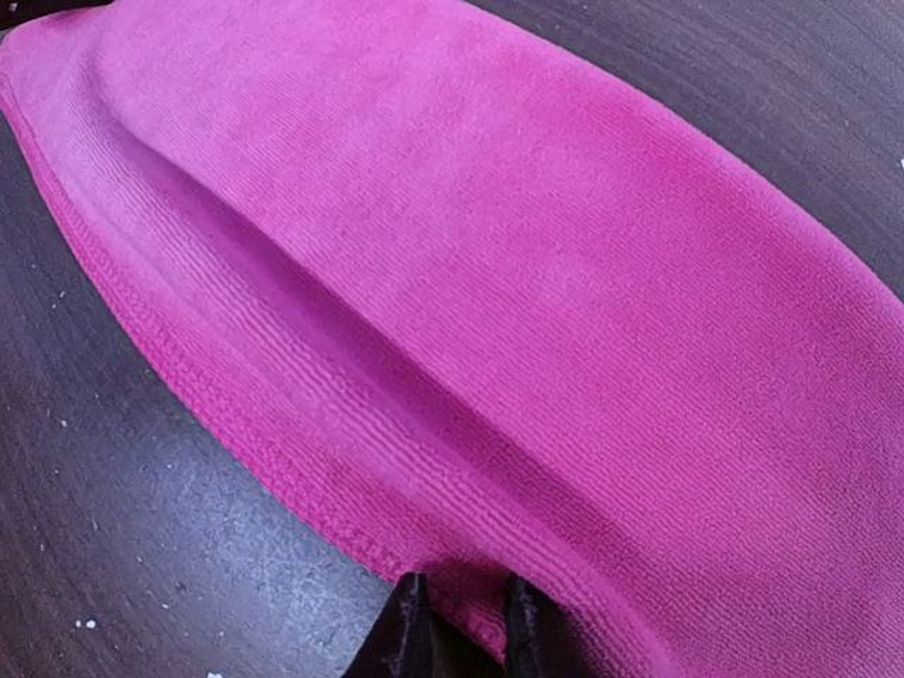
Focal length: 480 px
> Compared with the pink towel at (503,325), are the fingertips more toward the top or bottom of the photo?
The fingertips are nearer the bottom of the photo than the pink towel at (503,325).
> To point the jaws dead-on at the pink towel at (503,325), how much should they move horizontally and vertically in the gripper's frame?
Aligning the claw with the pink towel at (503,325) in the tool frame takes 0.008m to the right and 0.047m up.
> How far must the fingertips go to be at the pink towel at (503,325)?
The pink towel at (503,325) is located 0.059m from the end effector's fingertips.
